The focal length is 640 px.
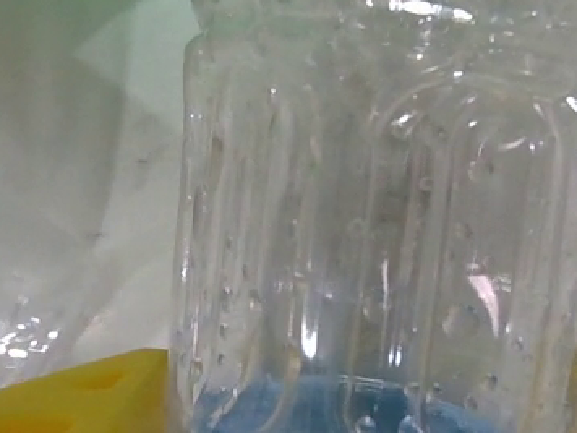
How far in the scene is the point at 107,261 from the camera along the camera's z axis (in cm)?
13.0

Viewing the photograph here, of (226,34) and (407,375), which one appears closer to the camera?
(407,375)

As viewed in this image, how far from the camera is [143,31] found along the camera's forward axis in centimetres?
12.3

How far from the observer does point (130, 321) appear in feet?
0.430

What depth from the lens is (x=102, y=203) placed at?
128 mm

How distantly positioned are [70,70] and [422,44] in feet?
0.222

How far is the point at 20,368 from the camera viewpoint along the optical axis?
0.135 m

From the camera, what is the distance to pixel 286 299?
0.308 feet

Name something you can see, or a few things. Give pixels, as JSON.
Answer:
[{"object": "clear plastic bottle", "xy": [402, 205]}]

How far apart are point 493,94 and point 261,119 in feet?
0.129

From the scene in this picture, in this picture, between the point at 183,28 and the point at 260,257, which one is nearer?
the point at 260,257

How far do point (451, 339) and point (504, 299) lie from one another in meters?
0.014

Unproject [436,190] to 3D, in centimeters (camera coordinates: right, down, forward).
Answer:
(2.4, -0.4, 9.9)

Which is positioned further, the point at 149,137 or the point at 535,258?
the point at 149,137

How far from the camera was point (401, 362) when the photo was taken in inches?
3.39

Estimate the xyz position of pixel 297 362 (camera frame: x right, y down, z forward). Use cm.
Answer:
(0.1, 2.0, 8.7)

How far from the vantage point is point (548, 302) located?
102mm

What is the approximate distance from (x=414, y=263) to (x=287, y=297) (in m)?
0.020
